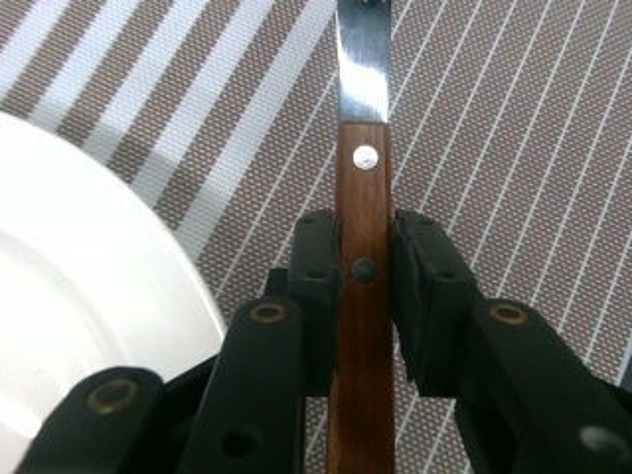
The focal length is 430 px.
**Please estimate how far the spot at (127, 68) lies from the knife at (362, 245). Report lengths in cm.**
12

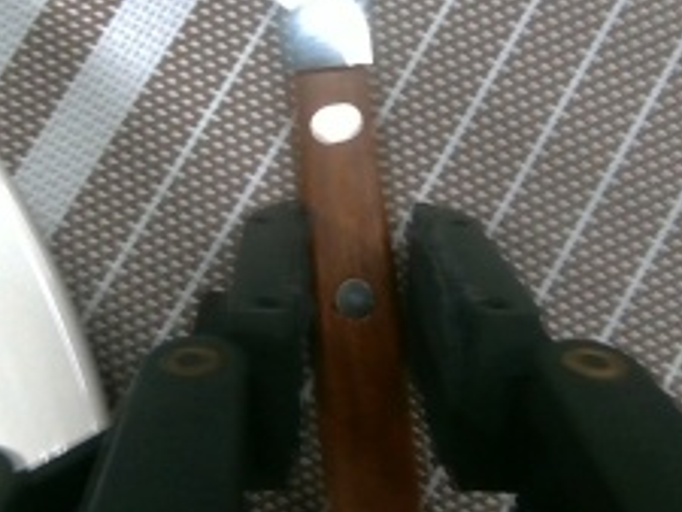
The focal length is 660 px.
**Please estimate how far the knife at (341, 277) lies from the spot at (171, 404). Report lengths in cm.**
3

